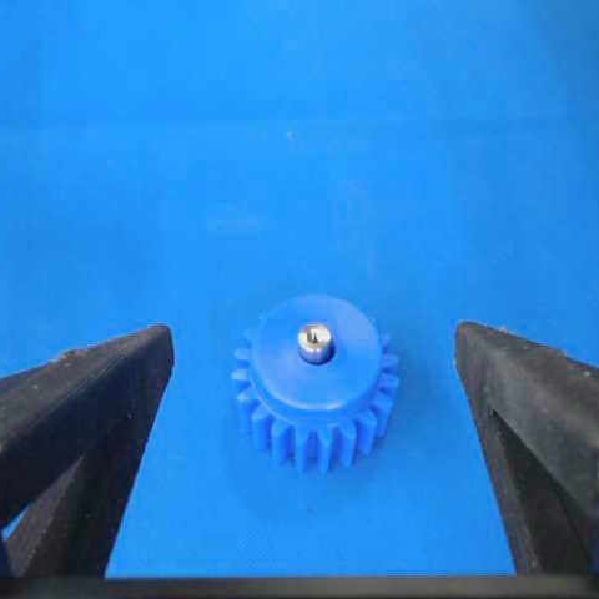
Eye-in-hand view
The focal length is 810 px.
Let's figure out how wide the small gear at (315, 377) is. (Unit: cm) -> 6.2 cm
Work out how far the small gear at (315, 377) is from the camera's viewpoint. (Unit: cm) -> 29.2 cm
